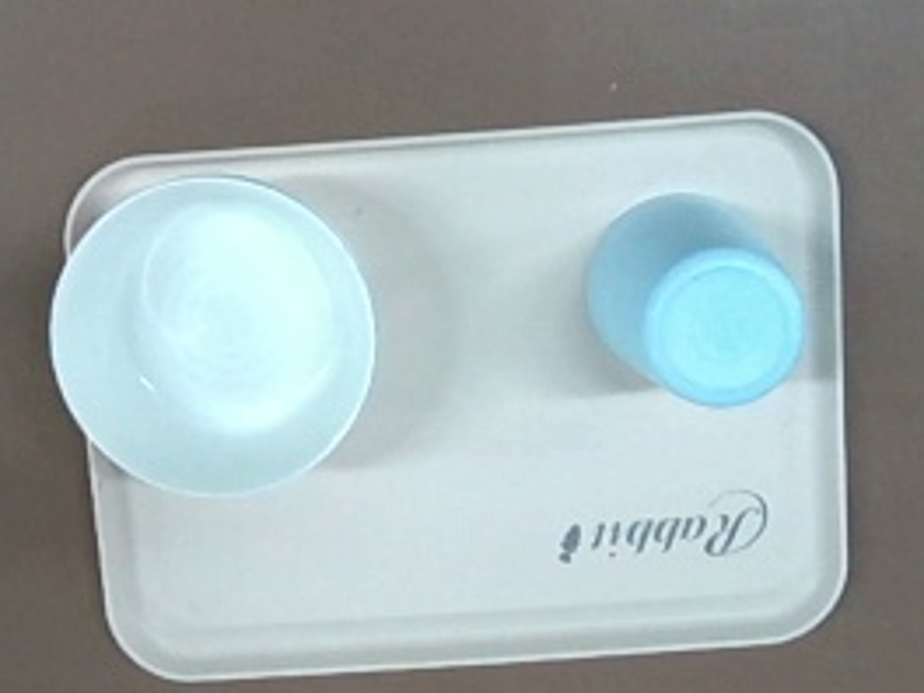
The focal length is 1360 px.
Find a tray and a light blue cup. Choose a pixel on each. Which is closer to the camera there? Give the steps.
Tray: at (523, 509), depth ≈ 56.1 cm
Light blue cup: at (694, 309), depth ≈ 44.6 cm
Comparison: 44.6 < 56.1
Closer to the camera: light blue cup
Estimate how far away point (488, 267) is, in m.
0.55
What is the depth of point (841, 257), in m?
0.55
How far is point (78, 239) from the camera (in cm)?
54.7
